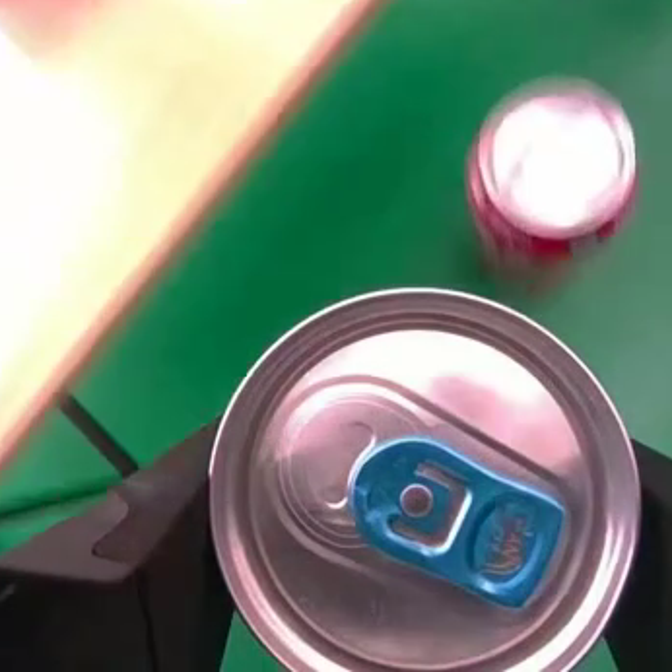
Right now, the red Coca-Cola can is 15.8 cm from the gripper tips.
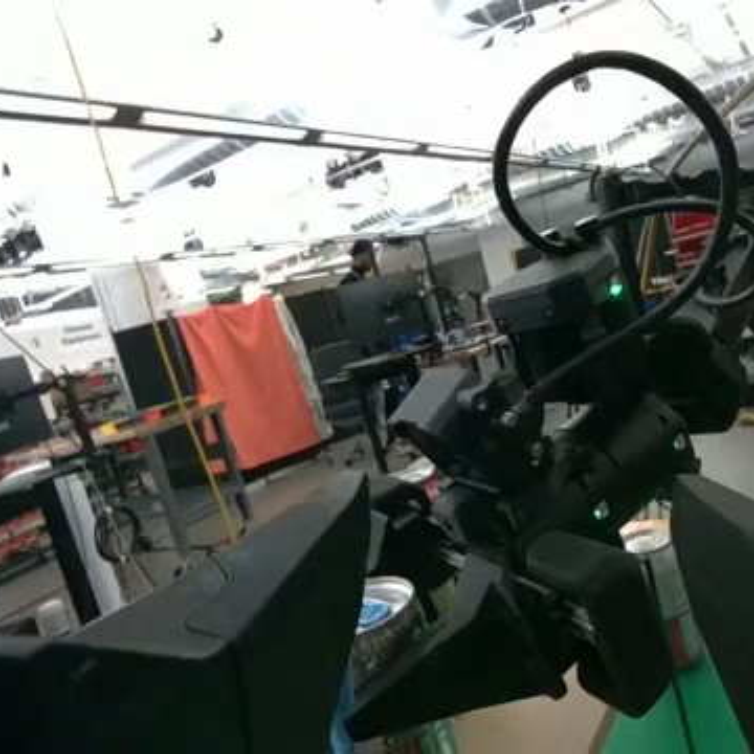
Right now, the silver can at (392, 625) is 16.6 cm from the gripper tips.
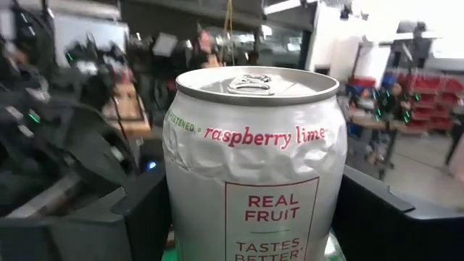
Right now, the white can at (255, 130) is 5.2 cm from the gripper tips.
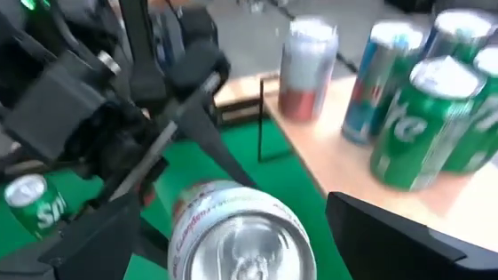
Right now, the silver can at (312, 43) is 28.3 cm from the gripper tips.
